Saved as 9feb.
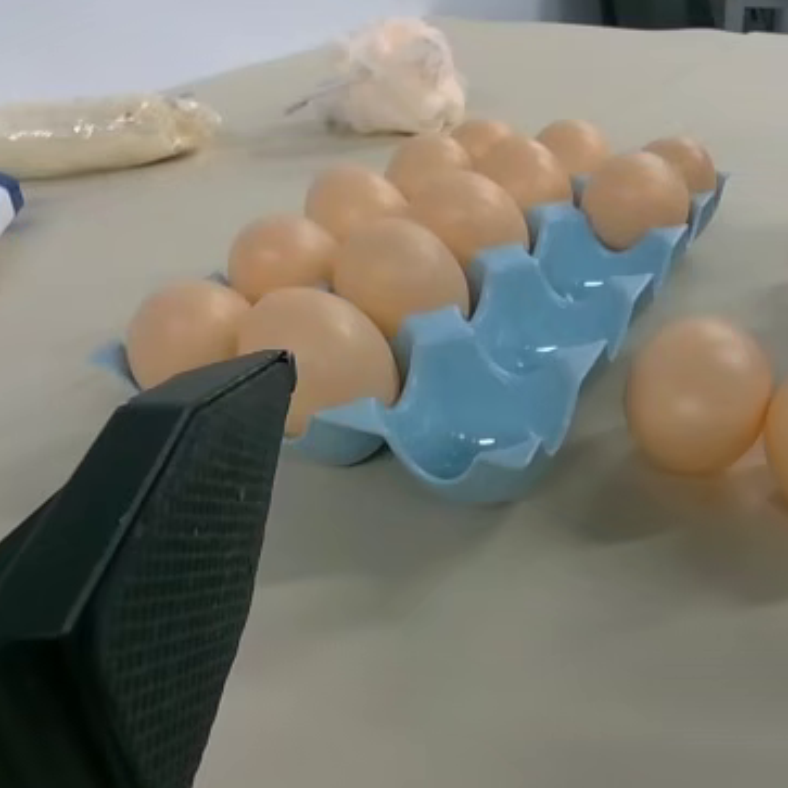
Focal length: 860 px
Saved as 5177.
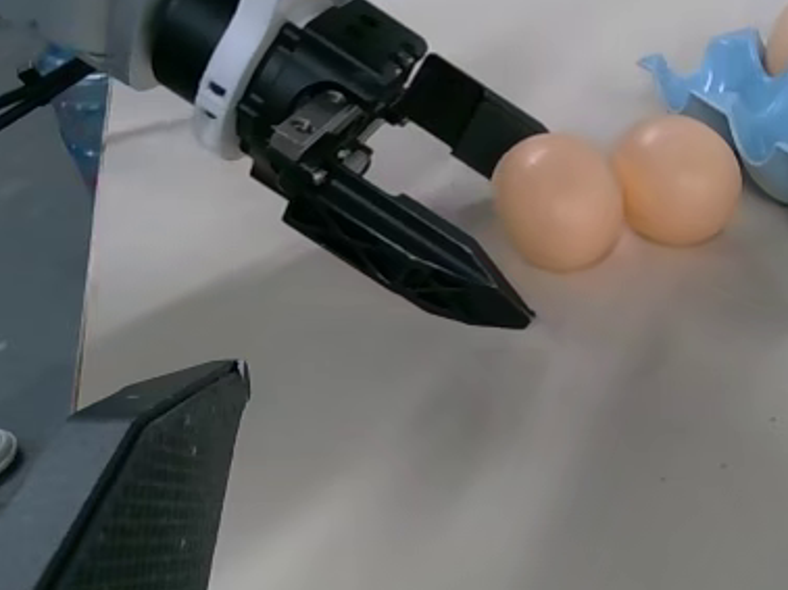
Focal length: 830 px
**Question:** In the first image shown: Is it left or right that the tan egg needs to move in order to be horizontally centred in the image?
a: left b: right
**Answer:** a

